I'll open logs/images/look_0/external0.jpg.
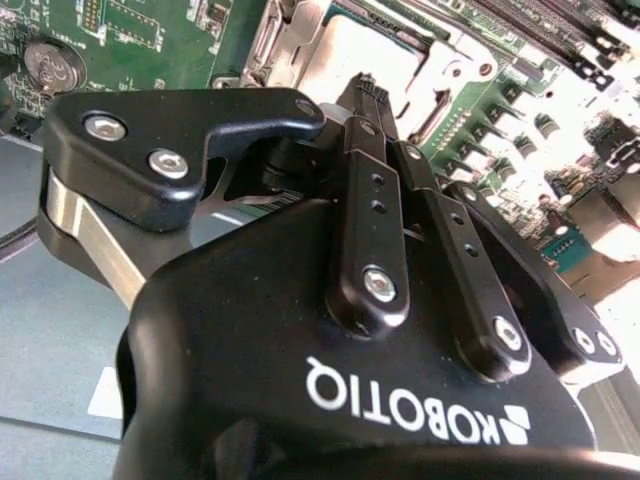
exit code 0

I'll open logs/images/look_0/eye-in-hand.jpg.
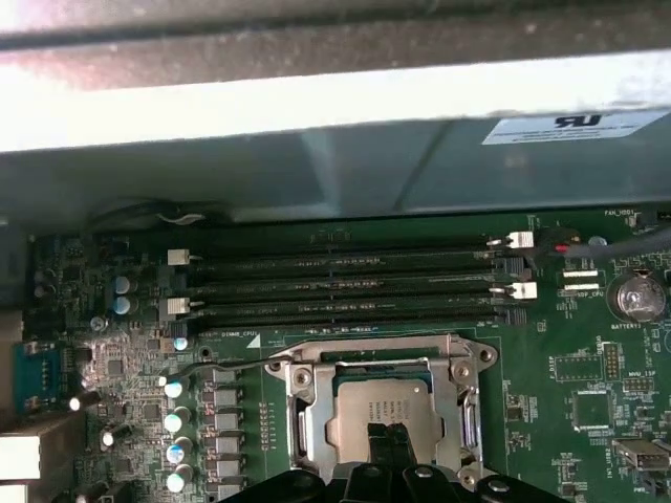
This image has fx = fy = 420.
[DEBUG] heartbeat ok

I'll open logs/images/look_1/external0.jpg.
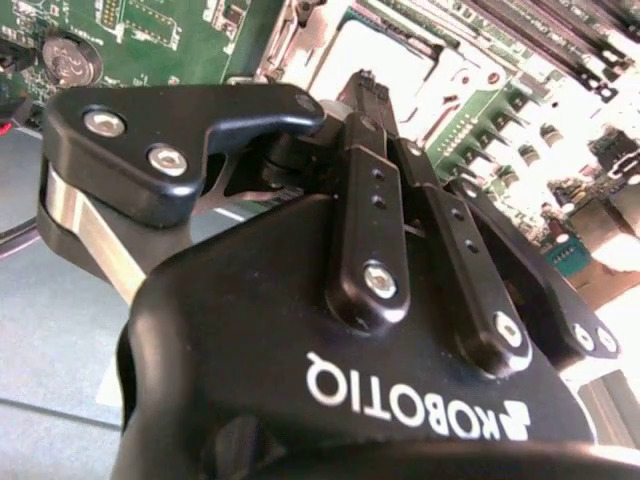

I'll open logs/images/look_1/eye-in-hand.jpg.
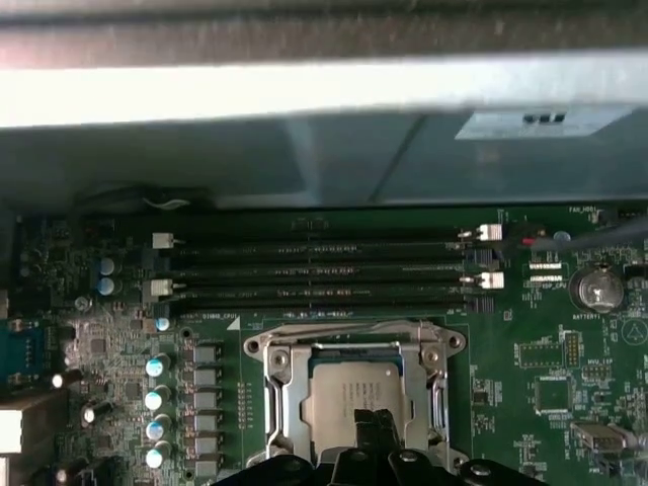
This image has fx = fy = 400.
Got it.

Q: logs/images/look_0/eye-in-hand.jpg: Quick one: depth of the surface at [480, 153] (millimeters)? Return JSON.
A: {"estimate_mm": 97}
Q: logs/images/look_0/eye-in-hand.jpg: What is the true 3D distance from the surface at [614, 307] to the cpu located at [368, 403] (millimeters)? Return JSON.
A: {"estimate_mm": 115}
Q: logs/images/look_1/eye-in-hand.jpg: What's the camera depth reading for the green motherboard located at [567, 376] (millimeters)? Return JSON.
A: {"estimate_mm": 185}
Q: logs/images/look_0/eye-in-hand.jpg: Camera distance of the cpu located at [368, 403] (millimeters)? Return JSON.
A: {"estimate_mm": 177}
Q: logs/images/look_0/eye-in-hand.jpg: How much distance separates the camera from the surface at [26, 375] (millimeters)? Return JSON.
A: {"estimate_mm": 184}
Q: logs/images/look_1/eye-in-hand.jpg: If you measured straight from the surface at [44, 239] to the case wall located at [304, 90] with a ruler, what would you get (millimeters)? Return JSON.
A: {"estimate_mm": 201}
